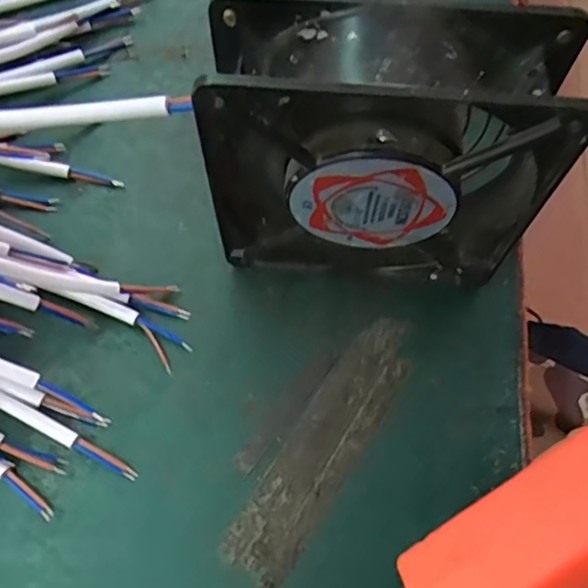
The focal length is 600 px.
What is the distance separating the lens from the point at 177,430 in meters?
0.252

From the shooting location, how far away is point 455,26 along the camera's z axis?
0.185m

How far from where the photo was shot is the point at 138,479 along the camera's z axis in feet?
0.795

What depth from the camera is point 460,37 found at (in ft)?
0.614

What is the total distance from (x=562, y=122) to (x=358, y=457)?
148 millimetres

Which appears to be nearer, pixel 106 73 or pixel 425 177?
pixel 425 177

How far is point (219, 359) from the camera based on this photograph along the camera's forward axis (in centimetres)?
26.3

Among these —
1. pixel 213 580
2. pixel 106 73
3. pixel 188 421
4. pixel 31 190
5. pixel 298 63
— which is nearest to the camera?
pixel 298 63

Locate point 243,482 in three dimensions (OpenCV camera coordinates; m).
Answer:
(-0.021, 0.077, 0.245)

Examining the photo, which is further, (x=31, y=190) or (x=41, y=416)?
(x=31, y=190)

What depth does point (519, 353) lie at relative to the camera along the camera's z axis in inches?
10.49

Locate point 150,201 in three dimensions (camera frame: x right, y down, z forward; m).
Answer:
(-0.071, -0.046, 0.298)

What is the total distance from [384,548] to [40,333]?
16.9 cm

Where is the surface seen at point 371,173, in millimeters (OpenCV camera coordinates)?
(26, -41, 203)

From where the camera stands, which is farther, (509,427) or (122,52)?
(122,52)

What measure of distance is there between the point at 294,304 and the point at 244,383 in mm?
44

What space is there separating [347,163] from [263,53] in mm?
45

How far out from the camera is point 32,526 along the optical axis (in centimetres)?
23.5

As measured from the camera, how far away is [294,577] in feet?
0.755

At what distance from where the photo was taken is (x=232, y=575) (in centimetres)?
23.1

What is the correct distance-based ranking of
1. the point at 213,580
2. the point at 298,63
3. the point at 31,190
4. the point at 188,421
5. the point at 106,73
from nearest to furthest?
the point at 298,63
the point at 213,580
the point at 188,421
the point at 31,190
the point at 106,73

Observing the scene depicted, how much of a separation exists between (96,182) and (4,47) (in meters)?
0.098

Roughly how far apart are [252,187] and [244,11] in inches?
3.03
